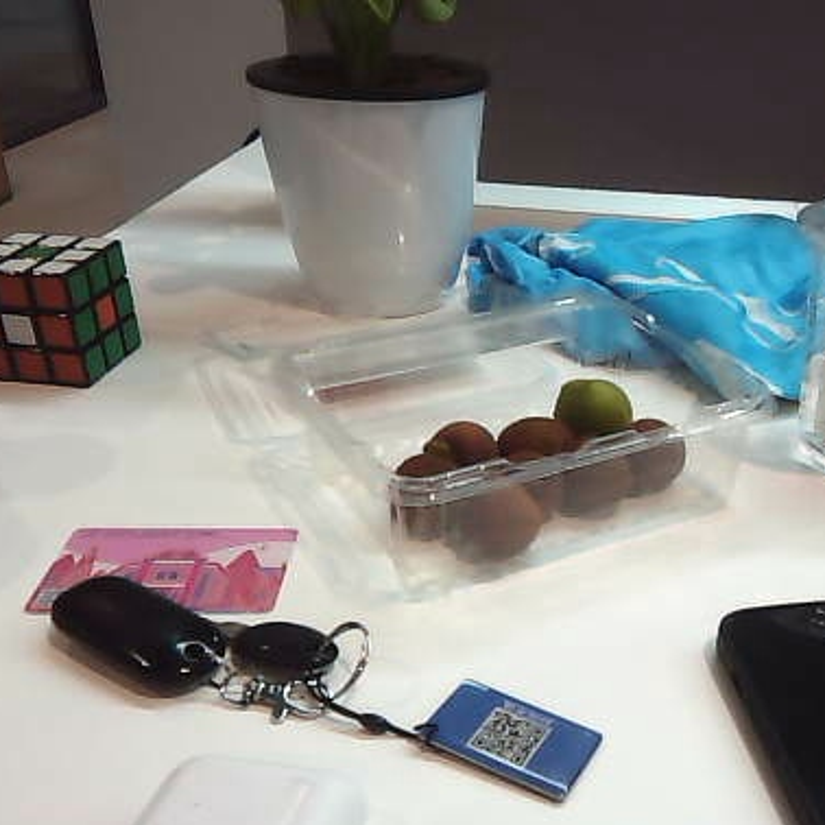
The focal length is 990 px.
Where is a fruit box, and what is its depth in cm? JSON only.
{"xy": [376, 391], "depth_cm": 49.8}
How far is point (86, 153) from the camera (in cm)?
278.1
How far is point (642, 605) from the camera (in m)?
0.361
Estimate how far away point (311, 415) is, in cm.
37.8
